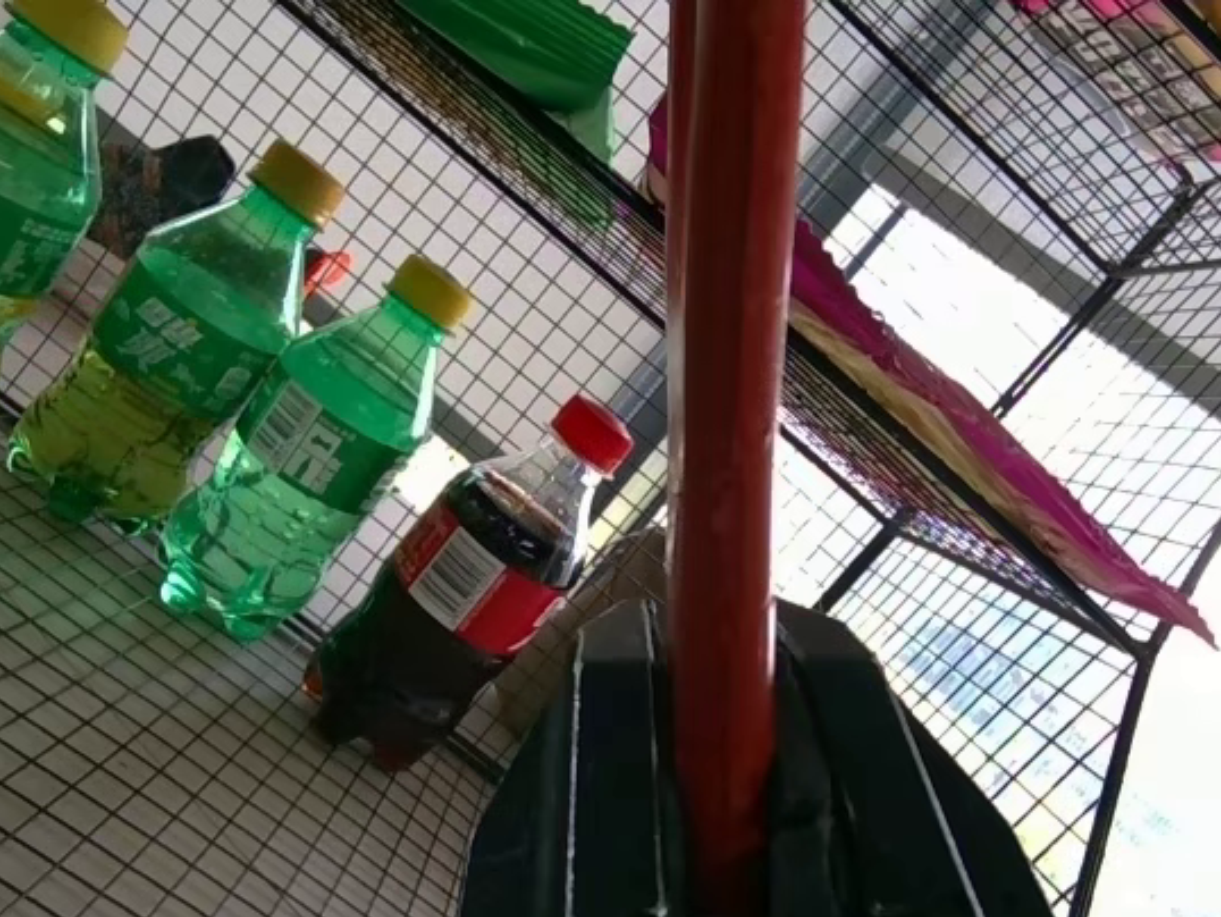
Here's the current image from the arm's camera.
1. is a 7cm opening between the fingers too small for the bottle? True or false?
false
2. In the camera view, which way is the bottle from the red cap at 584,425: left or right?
left
